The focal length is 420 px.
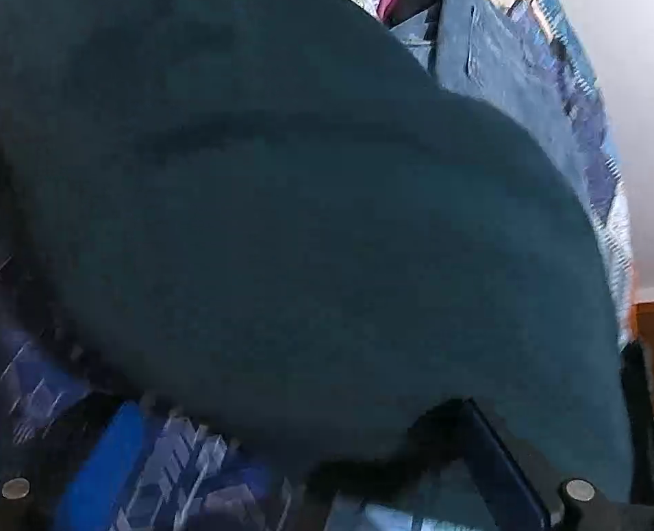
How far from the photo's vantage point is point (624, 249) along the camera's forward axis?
0.67 metres

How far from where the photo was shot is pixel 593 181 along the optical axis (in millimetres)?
644

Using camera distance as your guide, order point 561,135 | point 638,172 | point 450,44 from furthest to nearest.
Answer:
point 638,172
point 561,135
point 450,44

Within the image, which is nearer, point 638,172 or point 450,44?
point 450,44

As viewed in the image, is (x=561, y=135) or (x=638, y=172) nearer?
(x=561, y=135)

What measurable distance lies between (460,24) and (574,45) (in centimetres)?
56.9

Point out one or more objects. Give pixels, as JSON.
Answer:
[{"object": "pants", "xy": [264, 204]}]

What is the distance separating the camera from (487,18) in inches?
14.24

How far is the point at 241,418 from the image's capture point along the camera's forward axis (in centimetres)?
9.7

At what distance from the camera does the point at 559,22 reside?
23.99 inches

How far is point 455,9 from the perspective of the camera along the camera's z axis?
1.038ft

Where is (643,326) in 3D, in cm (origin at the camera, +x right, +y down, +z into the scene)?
(189.5, 32.3, 196.7)

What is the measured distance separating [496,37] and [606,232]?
0.47m

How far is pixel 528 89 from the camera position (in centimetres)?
37.7

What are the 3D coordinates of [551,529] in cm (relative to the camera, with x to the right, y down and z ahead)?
(4.3, 4.8, 5.8)

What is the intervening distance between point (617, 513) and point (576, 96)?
0.80 meters

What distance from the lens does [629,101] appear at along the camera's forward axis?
51.06 inches

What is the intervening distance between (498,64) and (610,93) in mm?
1483
